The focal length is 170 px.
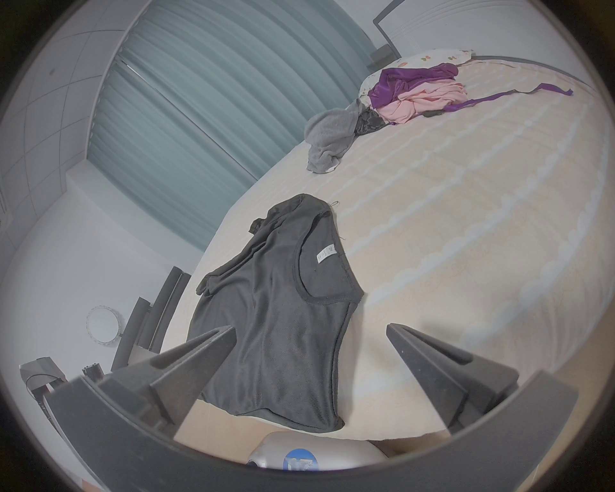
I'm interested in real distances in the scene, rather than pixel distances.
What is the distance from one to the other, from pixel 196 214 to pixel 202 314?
2022 millimetres

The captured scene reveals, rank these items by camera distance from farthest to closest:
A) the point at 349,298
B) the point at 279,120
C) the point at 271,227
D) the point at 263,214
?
the point at 279,120 → the point at 263,214 → the point at 271,227 → the point at 349,298

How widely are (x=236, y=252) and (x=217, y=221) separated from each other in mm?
1826

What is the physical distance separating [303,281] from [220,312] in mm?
262

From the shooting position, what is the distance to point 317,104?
46.22 inches

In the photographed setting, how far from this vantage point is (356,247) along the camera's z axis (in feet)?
0.698

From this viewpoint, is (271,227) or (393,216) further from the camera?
(271,227)

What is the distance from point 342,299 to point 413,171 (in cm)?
21.7

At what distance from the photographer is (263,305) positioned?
0.261 meters

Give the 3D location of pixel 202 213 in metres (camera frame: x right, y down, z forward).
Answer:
(-1.382, -0.438, 1.951)

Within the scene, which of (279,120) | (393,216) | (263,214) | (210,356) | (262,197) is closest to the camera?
(210,356)

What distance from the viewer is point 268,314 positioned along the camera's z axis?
236mm

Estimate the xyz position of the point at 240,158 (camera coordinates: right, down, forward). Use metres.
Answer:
(-0.681, -0.899, 1.502)

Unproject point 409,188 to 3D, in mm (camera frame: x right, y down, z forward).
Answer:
(144, -81, 204)

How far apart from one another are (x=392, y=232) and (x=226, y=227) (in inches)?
40.48

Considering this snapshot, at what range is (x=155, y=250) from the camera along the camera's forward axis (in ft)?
6.075

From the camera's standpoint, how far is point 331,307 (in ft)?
0.568

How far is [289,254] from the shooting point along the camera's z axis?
0.994 ft

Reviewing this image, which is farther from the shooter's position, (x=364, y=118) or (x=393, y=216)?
(x=364, y=118)

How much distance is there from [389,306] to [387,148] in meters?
0.320

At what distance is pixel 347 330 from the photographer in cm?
15.6

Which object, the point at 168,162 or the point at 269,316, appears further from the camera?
the point at 168,162

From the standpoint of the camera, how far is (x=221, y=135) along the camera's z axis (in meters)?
1.325
